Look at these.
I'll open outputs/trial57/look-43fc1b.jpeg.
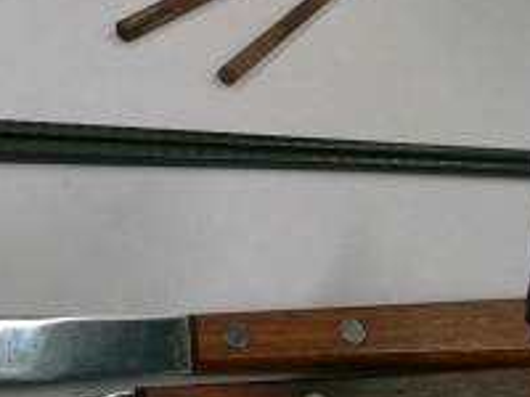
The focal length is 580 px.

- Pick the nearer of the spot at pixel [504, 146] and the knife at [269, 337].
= knife at [269, 337]
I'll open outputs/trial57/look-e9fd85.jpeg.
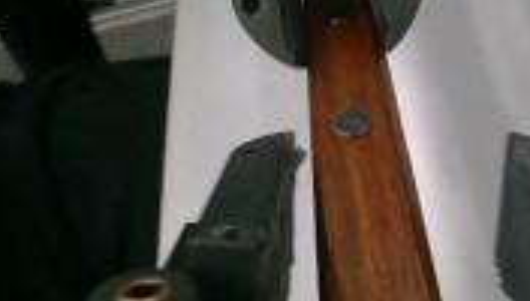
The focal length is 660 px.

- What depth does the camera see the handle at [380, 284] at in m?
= 0.078
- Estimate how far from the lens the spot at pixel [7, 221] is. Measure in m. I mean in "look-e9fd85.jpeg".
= 0.305
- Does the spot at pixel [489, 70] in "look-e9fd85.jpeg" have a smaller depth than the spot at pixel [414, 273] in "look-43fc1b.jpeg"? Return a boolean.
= false
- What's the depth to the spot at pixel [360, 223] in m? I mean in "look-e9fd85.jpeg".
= 0.085
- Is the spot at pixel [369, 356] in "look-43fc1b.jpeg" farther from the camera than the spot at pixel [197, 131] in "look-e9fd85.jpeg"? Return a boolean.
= false
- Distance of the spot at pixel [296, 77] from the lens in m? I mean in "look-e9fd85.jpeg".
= 0.219
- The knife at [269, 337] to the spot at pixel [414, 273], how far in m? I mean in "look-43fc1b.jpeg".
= 0.051
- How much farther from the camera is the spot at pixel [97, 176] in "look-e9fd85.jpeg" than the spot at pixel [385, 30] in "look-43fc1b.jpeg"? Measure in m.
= 0.093
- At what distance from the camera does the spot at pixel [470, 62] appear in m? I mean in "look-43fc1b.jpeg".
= 0.223
